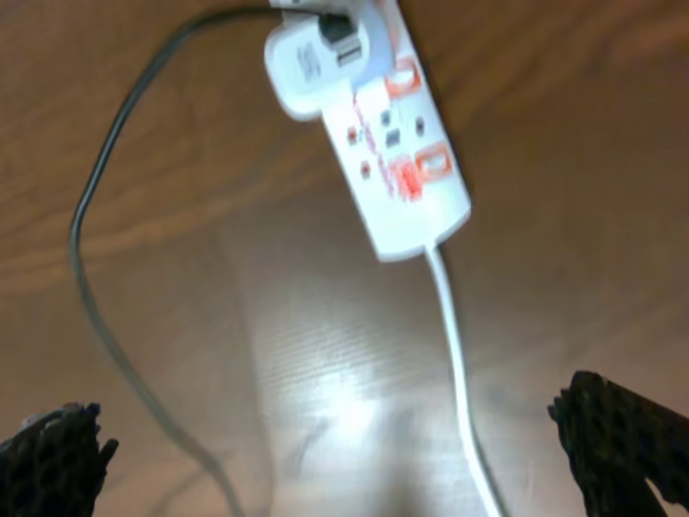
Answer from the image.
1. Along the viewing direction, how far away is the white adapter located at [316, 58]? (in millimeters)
249mm.
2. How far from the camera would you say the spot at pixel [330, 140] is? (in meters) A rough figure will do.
0.32m.
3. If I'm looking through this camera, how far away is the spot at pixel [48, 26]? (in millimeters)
317mm.
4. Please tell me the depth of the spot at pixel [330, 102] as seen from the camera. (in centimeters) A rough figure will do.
26cm.
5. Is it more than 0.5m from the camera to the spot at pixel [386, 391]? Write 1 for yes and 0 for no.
0
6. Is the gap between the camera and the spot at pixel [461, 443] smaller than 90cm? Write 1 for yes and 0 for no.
1
